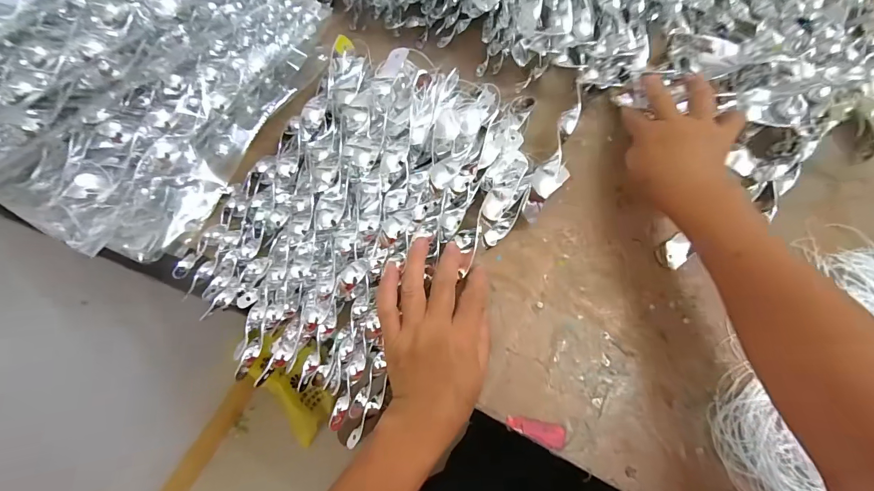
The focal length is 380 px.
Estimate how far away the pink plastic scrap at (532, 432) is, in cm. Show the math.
Edges: (506, 423), (566, 436)
Actual size ≈ 5.1 cm
Size in the image = sqrt((566 - 506)^2 + (436 - 423)^2) = 61 px
Distance = focal length * actual size / size in the image = 380 * 5.1 / 61 = 31.8 cm
